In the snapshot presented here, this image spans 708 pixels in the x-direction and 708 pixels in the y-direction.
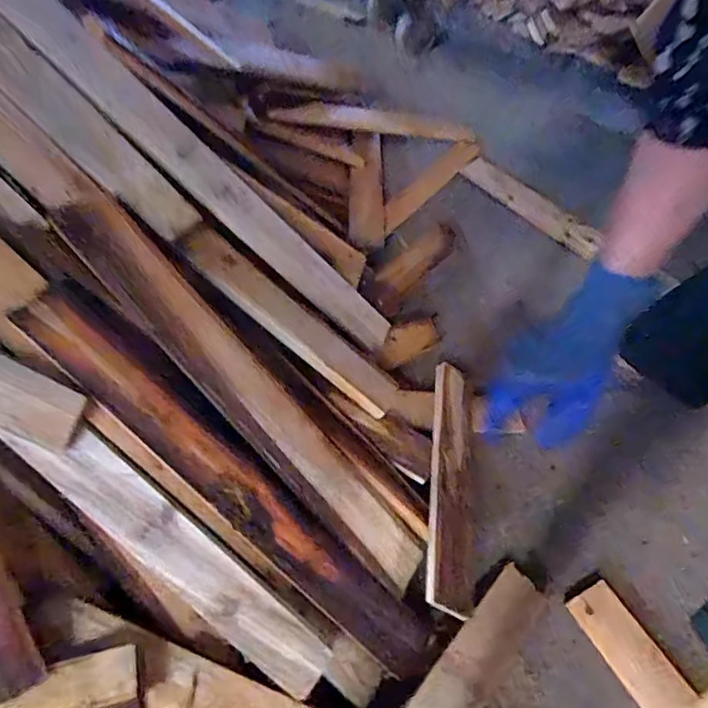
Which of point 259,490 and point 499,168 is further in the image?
point 499,168

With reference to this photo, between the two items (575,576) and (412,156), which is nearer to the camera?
(575,576)

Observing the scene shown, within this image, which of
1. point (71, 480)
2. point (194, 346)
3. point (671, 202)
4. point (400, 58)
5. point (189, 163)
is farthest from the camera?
point (400, 58)

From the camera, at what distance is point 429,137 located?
3.351 ft

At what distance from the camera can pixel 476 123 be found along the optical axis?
105.0 centimetres

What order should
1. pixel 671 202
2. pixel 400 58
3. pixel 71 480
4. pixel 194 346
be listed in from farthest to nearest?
1. pixel 400 58
2. pixel 194 346
3. pixel 71 480
4. pixel 671 202

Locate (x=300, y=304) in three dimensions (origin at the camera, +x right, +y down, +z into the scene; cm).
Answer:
(-6.8, -6.4, 63.9)

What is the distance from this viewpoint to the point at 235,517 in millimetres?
444

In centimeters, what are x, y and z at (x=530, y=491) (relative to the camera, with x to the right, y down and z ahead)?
(21.9, 17.1, 62.0)

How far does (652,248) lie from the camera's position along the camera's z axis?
0.35 meters

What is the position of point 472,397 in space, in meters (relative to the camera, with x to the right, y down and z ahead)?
(0.157, 0.058, 0.664)

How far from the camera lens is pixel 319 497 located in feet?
1.58

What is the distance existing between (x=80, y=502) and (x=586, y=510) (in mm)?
554

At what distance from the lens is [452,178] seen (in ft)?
3.27

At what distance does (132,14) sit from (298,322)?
0.56 m

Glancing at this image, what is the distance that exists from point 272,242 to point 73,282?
246 millimetres

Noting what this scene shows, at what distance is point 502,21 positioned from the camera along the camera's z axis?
3.441 feet

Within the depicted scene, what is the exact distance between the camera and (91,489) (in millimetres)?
416

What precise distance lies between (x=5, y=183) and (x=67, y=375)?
0.657 ft

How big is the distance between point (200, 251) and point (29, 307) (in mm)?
191

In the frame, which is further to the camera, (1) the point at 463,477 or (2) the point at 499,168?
(2) the point at 499,168

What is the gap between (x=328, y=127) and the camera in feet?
3.04

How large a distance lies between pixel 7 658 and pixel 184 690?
14.3 centimetres
